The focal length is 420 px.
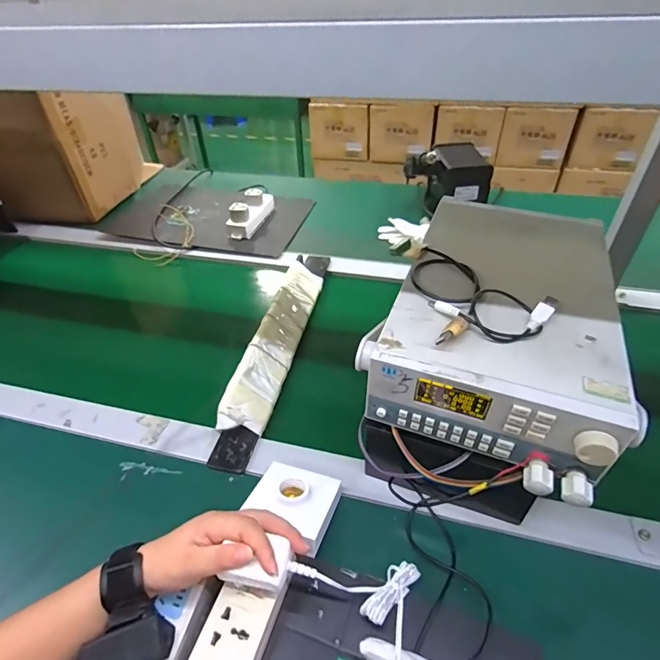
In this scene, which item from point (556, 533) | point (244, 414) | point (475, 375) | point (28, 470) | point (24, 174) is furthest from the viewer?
point (24, 174)

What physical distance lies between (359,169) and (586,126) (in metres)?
1.053

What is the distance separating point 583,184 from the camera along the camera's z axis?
1994mm

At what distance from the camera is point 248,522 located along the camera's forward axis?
36.7cm

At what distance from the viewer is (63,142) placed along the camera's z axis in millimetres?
920

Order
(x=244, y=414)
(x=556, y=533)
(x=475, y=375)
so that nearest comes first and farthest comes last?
(x=475, y=375)
(x=556, y=533)
(x=244, y=414)

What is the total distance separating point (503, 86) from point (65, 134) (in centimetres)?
177.6

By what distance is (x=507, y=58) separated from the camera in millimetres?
1763

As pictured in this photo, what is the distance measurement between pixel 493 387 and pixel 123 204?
42.78 inches

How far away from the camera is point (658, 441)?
0.729 metres

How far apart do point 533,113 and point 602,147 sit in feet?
1.154

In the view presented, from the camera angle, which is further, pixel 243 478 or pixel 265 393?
pixel 265 393

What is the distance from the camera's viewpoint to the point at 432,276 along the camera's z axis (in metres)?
0.474

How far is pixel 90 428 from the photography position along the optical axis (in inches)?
23.21

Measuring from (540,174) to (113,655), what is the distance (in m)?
2.320

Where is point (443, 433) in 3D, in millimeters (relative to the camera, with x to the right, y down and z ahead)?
(108, 98, 403)

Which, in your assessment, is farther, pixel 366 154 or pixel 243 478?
pixel 366 154

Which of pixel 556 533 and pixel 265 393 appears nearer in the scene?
pixel 556 533

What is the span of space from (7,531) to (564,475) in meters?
0.764

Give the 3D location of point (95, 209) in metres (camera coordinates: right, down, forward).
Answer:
(-0.564, -0.291, 1.021)

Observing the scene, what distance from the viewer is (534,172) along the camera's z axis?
2065mm

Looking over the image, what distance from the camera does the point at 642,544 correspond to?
0.444m

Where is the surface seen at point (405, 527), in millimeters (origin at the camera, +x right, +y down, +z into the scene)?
(84, 220, 472)
